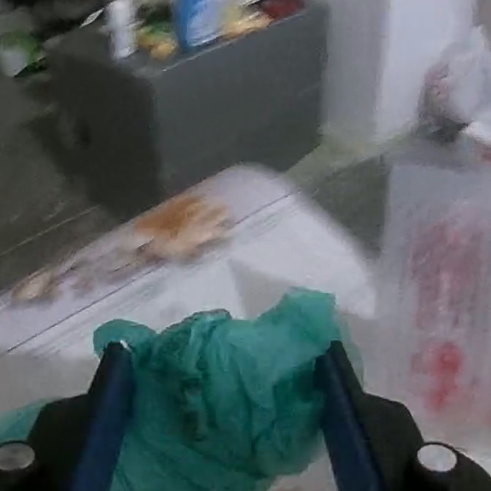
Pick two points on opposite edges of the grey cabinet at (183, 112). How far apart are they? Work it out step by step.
Actual size ≈ 64.2 cm
Edge pixels: (60, 128), (323, 96)
Size in pixels = √((323 - 60)² + (128 - 96)²) = 265 px
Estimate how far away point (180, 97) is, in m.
0.916
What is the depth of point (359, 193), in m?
1.239
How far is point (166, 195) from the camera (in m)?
1.002
